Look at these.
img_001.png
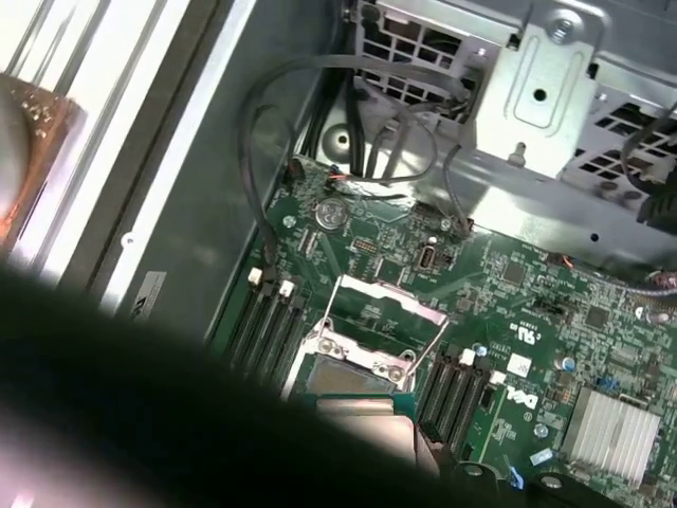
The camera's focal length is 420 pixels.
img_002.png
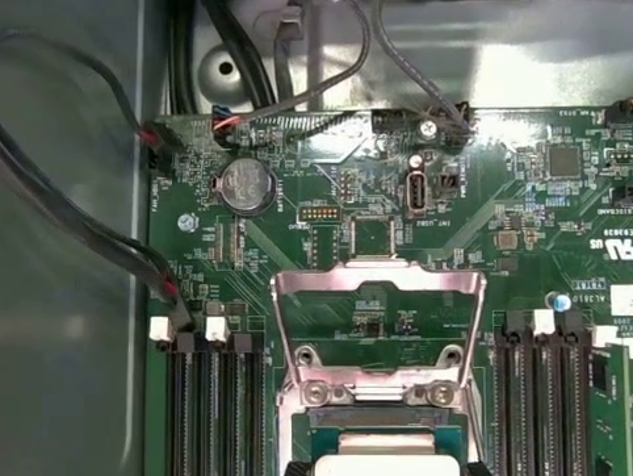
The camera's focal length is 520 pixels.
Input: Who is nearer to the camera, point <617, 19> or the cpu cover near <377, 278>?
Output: the cpu cover near <377, 278>
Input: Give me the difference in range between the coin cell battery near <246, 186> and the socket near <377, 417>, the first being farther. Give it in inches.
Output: 1.9 in
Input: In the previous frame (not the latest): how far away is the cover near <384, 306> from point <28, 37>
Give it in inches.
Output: 12.8 in
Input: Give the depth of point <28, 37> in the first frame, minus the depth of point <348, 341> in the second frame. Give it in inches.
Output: 4.3 in
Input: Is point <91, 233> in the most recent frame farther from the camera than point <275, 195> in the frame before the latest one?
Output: no
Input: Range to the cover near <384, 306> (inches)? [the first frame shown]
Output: 10.5 in
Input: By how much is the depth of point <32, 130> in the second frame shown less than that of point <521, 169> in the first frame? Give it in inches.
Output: 1.8 in
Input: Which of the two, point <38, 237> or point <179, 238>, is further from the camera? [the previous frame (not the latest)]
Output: point <38, 237>
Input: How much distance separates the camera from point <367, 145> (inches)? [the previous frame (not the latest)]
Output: 11.6 in
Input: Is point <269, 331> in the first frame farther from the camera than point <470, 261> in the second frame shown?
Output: yes
